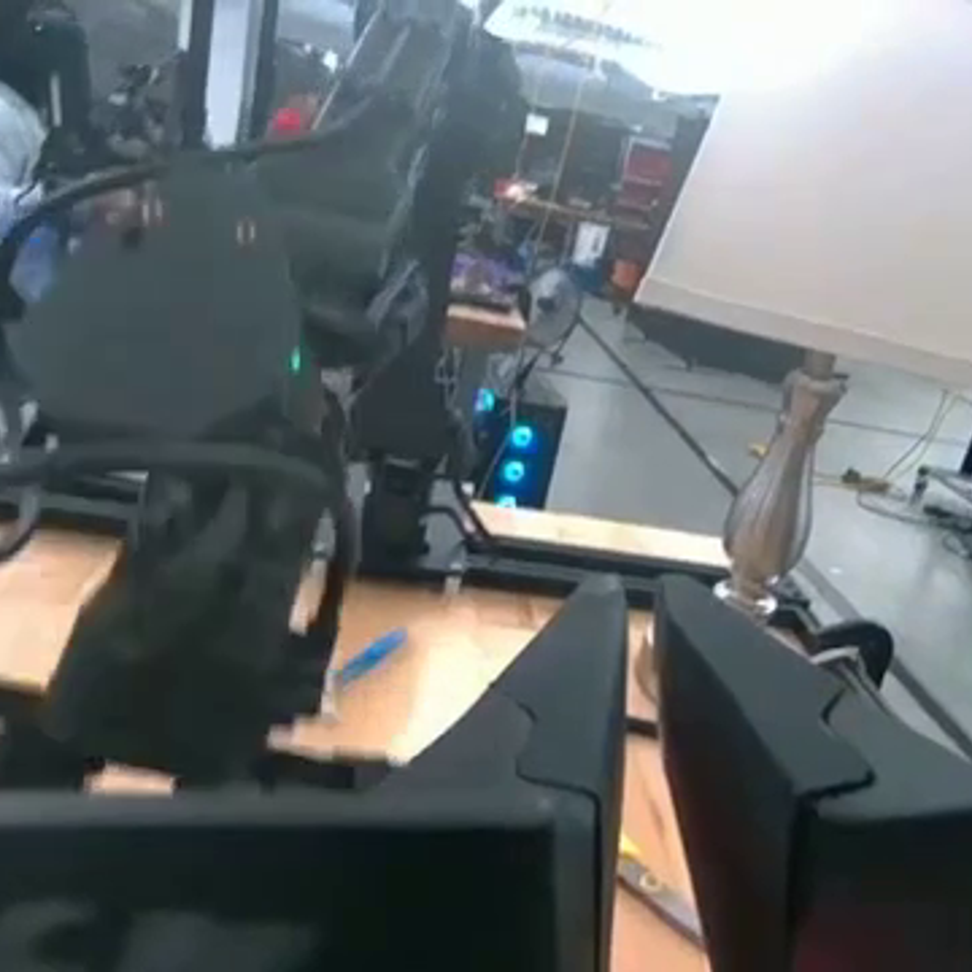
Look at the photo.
How far from the tips of my gripper is the white-shaded lamp in cm? No need to be exact.
Approximately 45 cm.
